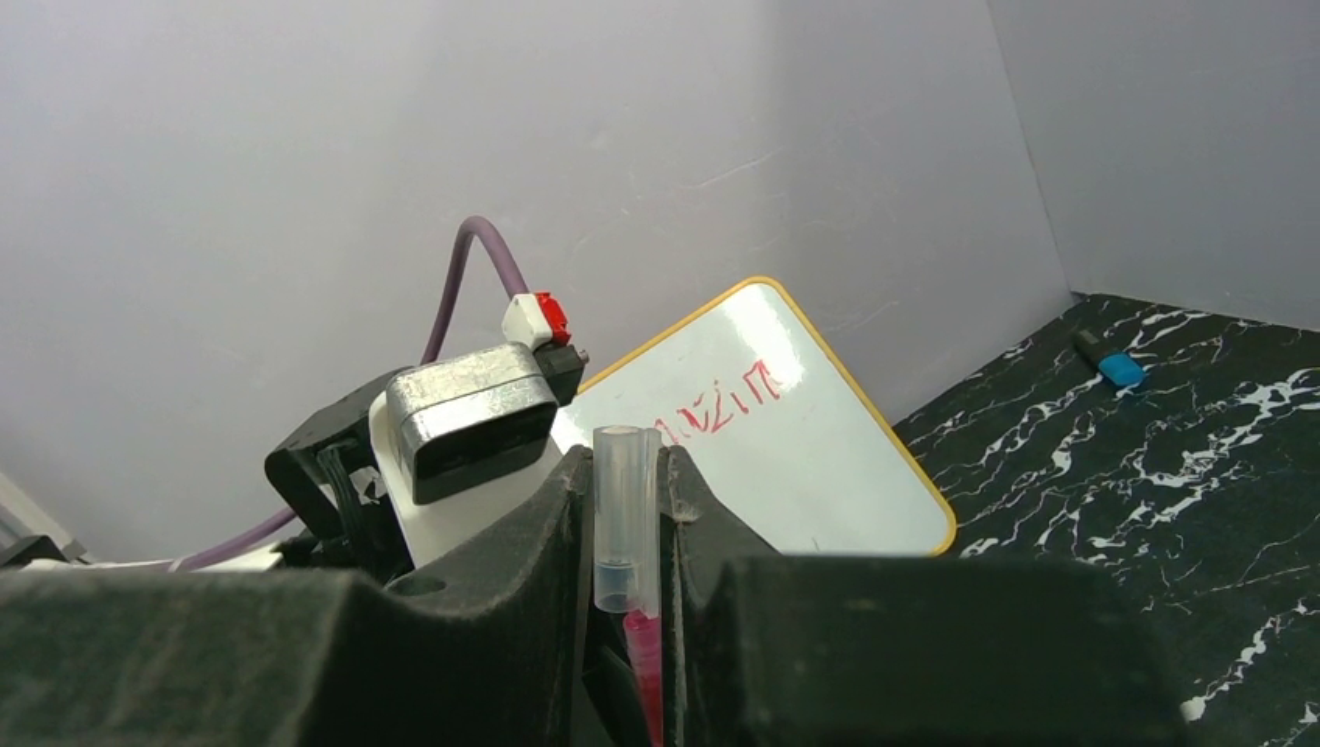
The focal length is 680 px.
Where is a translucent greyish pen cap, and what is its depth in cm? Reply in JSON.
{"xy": [624, 444], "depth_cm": 14.5}
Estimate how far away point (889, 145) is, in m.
0.696
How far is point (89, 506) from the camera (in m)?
0.581
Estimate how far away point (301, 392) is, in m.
0.603
